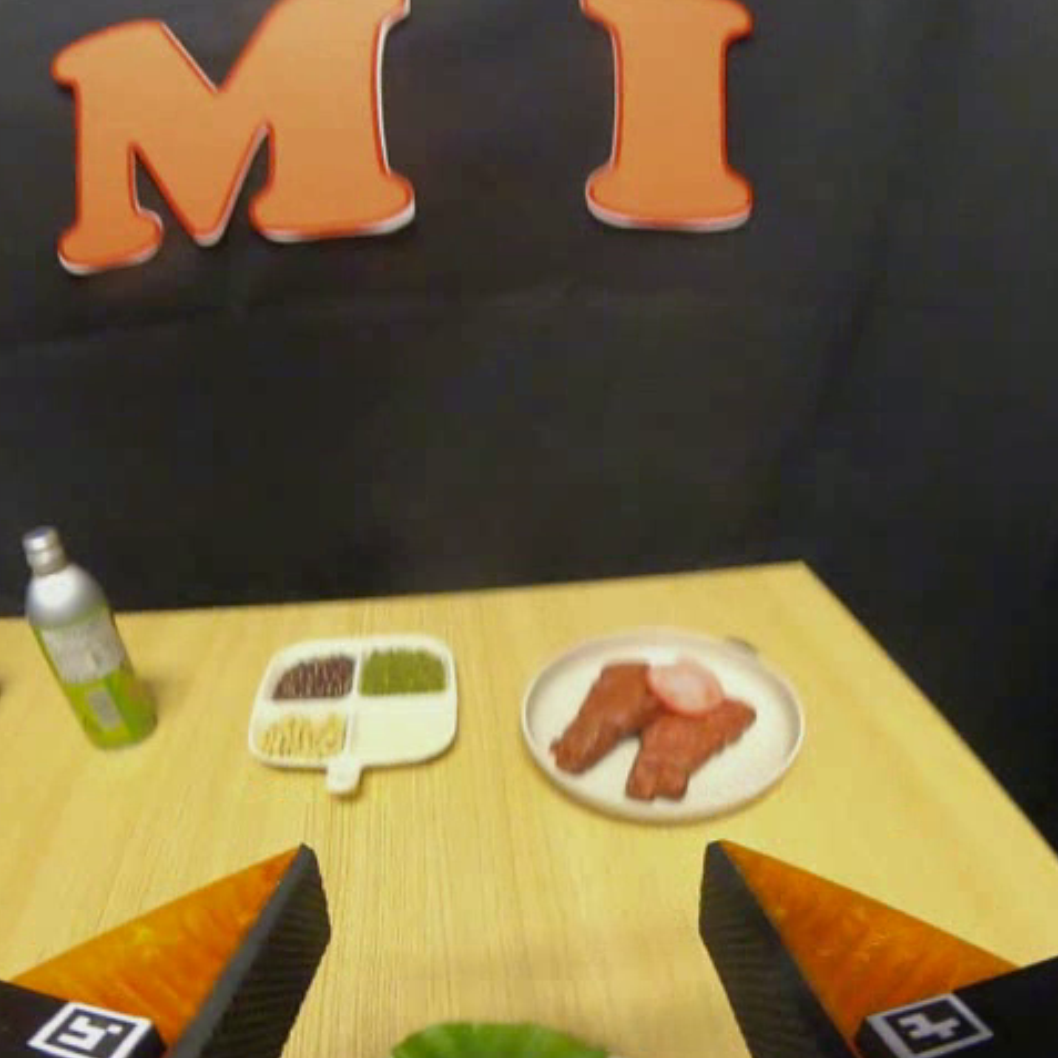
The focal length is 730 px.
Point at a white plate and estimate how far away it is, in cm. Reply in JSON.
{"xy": [748, 766], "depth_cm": 44.1}
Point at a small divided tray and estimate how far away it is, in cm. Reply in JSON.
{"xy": [393, 721], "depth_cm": 51.1}
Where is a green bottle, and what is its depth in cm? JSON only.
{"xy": [67, 611], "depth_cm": 43.1}
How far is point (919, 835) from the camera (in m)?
0.369
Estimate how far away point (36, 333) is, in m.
0.591
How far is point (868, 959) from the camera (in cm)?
9.0
